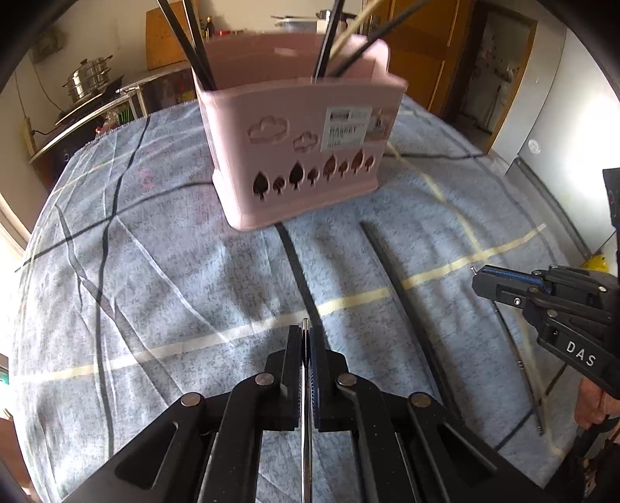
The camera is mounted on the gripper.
Measured from the camera, the surface at [150, 141] is 259 millimetres away.
distance from the surface at [427, 132] to the surface at [203, 137] is roughly 338 millimetres
The camera is separated from the surface at [293, 173] by 161 millimetres.
In the comparison between the surface at [427, 132] and the surface at [384, 172], the closer to the camera is the surface at [384, 172].
Of the surface at [377, 223] and the surface at [172, 100], the one sitting further away is the surface at [172, 100].
distance from the surface at [293, 173] to the surface at [377, 223] is roughly 80 millimetres
distance from the surface at [384, 172] to the surface at [172, 100] is roughly 1377 millimetres
